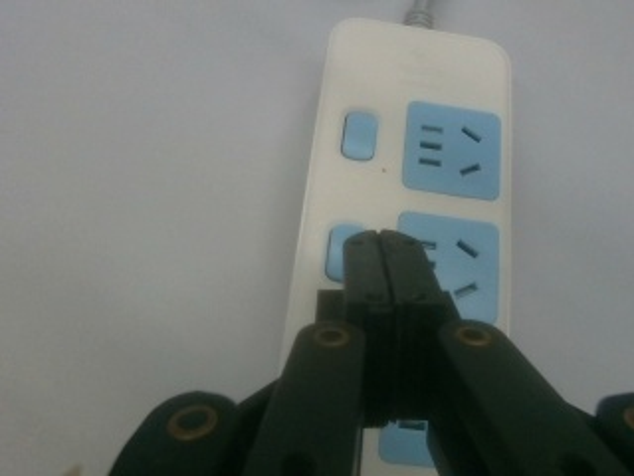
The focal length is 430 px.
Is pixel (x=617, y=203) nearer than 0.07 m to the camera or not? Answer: No.
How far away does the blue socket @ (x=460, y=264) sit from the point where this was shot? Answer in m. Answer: 0.138 m.
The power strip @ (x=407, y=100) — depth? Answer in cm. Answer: 15.4 cm.
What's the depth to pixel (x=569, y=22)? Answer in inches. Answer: 8.1 in.
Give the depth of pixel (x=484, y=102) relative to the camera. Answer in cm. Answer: 15.5 cm.
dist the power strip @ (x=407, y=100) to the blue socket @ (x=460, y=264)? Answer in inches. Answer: 2.5 in.
